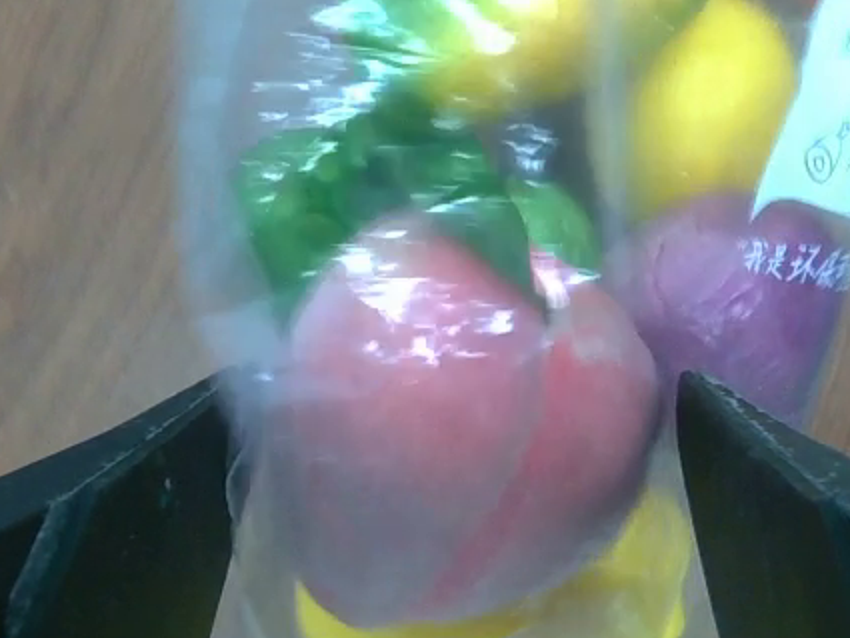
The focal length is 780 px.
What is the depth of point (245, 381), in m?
0.132
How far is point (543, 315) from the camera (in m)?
0.134
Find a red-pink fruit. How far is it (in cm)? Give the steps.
Location: (461, 433)
Edges: (283, 397), (642, 480)
Apparent size = sqrt((642 - 283)^2 + (480 - 397)^2) = 368 px
True size: about 6.4 cm
Distance from the camera = focal length * true size / apparent size = 780 * 6.4 / 368 = 13.6 cm
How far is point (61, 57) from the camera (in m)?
0.263
